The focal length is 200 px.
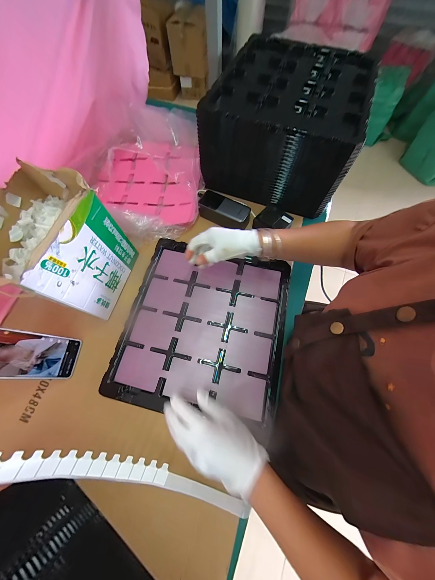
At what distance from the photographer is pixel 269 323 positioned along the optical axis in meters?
0.439

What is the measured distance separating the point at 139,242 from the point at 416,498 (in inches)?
22.58

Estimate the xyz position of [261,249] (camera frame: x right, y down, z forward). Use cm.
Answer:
(8.4, -7.7, 38.5)

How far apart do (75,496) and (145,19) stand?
2.587m

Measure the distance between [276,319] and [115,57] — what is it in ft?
2.482

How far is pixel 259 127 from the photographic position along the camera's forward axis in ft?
1.342

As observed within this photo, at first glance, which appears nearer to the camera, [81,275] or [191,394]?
[81,275]

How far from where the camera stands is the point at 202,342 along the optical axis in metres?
0.435

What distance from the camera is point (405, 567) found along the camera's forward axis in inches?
6.94

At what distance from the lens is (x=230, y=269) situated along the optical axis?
48.6 cm

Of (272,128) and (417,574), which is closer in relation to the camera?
(417,574)

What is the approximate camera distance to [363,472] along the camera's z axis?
212 mm

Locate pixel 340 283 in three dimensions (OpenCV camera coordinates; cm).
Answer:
(33.8, -1.7, 55.6)

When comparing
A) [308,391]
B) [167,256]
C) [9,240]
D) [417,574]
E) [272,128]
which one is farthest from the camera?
[167,256]

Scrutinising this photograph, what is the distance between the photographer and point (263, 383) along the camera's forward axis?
1.299ft

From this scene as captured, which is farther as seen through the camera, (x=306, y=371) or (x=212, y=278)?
(x=212, y=278)

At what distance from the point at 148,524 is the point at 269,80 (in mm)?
927

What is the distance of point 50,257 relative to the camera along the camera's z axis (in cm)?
29.5

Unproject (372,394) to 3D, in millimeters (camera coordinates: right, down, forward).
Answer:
(177, 119, 232)

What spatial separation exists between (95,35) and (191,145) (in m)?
0.272

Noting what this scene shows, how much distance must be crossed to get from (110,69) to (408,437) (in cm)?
88.7

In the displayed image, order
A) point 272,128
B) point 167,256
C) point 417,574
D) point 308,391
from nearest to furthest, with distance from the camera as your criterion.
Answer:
point 417,574, point 308,391, point 272,128, point 167,256

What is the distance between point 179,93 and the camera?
191.6cm
